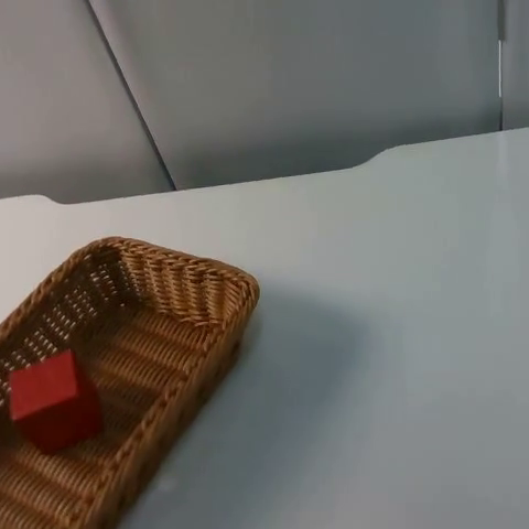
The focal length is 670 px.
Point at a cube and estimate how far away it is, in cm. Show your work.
Location: (55, 402)
Endpoints: (37, 362), (70, 446)
Span in pixels = √((70 - 37)² + (446 - 362)²) = 90 px
Actual span ≈ 7.1 cm
Distance from the camera = focal length × actual span / span in pixels = 670 × 7.1 / 90 = 52.9 cm
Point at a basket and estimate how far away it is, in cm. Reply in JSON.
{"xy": [150, 316], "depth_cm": 63.2}
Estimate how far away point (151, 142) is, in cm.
81.9
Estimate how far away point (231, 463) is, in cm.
51.7
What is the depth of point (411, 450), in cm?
49.8
